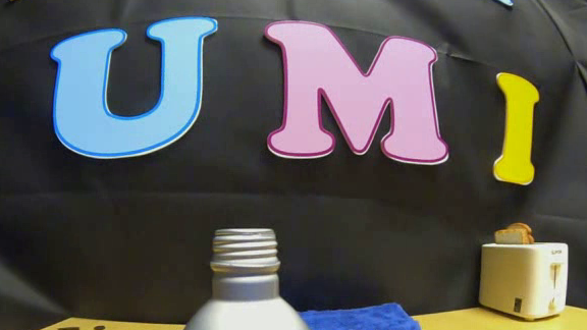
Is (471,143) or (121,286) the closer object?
(121,286)

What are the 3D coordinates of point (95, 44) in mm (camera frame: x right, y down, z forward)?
(-338, -282, 488)

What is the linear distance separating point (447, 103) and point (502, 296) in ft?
1.584

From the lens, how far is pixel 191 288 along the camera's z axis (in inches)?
19.53

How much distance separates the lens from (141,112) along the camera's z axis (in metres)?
0.491

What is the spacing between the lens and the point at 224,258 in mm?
119

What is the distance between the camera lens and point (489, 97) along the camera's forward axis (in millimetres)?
659

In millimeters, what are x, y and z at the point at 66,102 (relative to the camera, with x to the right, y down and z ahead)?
(-380, -153, 467)

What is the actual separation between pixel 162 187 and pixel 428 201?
0.486 m

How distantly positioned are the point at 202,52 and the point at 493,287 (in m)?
0.801

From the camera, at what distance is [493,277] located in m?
0.605

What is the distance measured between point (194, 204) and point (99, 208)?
6.51 inches

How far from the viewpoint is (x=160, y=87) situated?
0.502 meters

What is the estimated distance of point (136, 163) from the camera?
0.487 metres

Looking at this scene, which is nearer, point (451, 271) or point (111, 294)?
point (111, 294)

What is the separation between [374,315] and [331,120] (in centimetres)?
39.9

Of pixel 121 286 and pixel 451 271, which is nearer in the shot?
pixel 121 286

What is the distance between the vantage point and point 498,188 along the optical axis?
644 millimetres

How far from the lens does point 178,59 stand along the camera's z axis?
1.677 ft

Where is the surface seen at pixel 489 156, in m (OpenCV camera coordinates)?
(0.439, -0.052, 0.644)
